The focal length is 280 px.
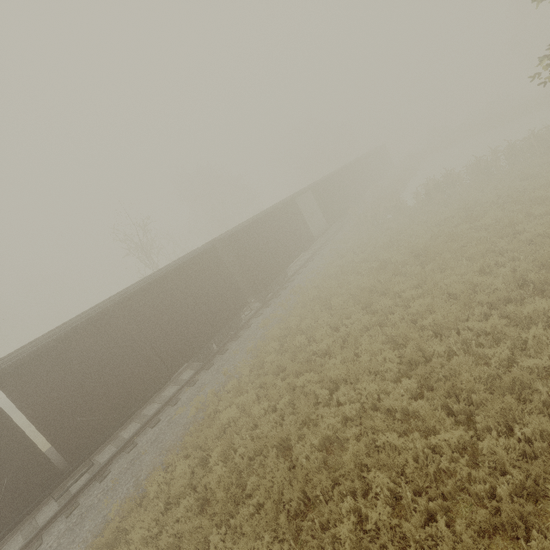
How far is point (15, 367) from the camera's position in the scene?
25.9 ft

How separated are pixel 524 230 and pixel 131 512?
649 inches

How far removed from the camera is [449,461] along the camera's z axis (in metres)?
5.08

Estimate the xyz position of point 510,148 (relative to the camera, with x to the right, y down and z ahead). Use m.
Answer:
(15.92, -8.56, 18.56)

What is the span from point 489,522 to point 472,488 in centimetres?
43

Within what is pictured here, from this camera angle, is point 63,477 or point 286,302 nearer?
point 63,477

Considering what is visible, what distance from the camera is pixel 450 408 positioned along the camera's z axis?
5.96 meters

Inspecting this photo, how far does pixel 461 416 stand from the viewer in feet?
18.3

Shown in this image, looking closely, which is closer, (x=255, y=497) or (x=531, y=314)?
(x=255, y=497)

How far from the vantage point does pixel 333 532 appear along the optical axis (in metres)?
4.77

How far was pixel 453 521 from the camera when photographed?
4.44 meters

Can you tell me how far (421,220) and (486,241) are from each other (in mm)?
6556

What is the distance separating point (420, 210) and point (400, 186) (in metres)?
11.2

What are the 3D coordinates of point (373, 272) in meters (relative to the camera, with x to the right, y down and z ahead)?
(4.72, -0.10, 13.20)

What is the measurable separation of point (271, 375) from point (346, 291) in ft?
18.5

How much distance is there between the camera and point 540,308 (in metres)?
6.62

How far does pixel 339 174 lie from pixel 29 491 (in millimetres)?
28374

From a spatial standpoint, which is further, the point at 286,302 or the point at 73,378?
the point at 286,302

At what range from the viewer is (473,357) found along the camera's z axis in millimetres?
6797

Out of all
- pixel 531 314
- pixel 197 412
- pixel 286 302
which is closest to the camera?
pixel 531 314

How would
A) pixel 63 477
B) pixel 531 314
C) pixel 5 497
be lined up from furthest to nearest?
pixel 63 477
pixel 5 497
pixel 531 314

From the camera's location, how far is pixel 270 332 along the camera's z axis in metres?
13.3
